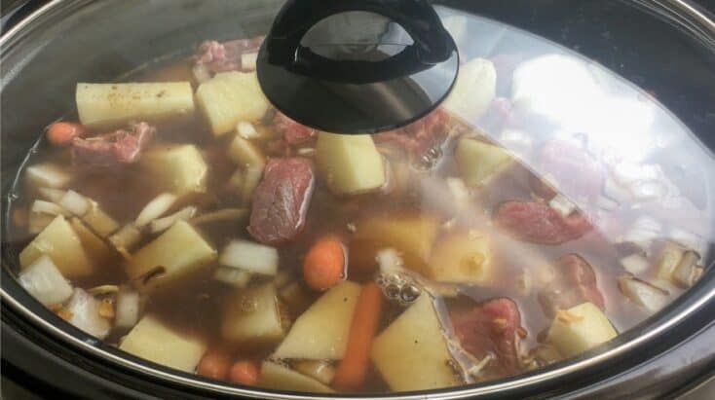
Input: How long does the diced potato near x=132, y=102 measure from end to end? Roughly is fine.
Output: 0.05 m.
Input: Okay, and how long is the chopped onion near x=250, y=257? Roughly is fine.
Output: 0.02 m.
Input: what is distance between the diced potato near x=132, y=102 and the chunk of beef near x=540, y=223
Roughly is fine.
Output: 0.19 m.
